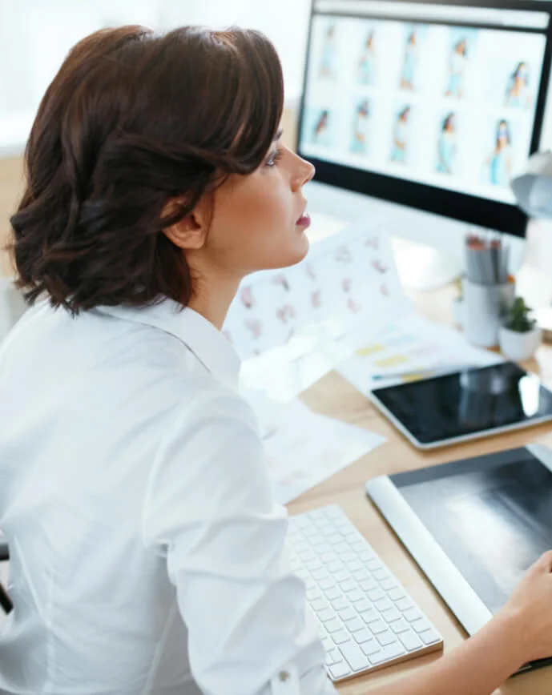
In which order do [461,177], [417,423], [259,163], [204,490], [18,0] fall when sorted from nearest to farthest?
[204,490] → [259,163] → [417,423] → [461,177] → [18,0]

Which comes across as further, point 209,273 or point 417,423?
point 417,423

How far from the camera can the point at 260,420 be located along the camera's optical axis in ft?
3.47

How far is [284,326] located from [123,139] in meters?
0.64

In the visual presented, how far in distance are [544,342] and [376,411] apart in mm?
360

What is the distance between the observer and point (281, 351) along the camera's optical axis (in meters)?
1.19

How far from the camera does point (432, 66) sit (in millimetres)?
1249

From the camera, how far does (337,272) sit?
1.25m

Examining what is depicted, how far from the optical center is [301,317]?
1.21 meters

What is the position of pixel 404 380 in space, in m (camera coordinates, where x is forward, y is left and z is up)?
(1.15, -0.20, -0.05)

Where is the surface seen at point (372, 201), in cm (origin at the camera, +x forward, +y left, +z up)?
(140, -18, 27)

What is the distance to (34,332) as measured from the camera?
2.36ft

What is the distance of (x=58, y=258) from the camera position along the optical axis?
0.64m

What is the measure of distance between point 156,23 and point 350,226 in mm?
659

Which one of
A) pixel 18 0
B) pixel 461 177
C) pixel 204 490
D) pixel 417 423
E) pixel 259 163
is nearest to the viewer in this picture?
pixel 204 490

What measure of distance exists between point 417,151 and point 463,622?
2.76ft

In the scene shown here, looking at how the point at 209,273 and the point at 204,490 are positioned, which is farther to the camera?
the point at 209,273

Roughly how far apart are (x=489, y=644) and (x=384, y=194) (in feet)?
2.94

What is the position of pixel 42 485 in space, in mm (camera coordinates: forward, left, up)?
(627, 196, -116)

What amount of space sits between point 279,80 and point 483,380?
2.11 feet

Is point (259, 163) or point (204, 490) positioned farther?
point (259, 163)

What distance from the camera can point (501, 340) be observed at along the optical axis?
1211 mm

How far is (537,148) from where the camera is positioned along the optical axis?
114cm
